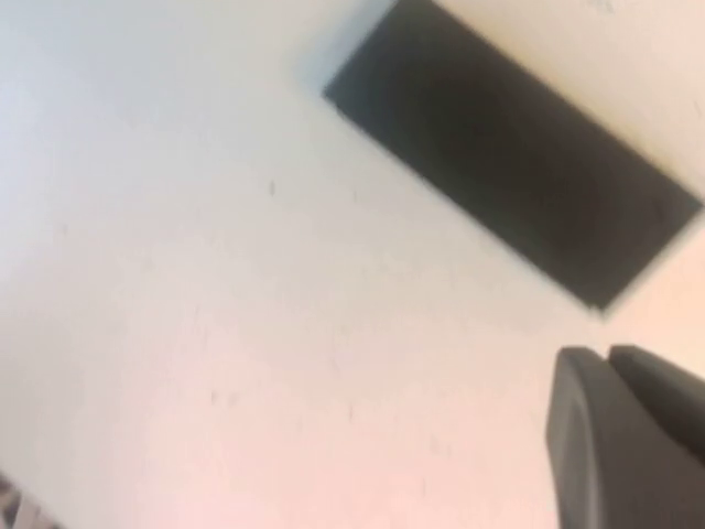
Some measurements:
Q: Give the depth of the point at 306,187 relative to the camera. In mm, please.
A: 377 mm
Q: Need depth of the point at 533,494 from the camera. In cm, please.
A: 34.2 cm
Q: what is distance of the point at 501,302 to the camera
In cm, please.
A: 34.5 cm
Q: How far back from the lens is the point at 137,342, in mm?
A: 399 mm
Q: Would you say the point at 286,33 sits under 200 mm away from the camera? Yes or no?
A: No
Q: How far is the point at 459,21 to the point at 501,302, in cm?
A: 15.0 cm
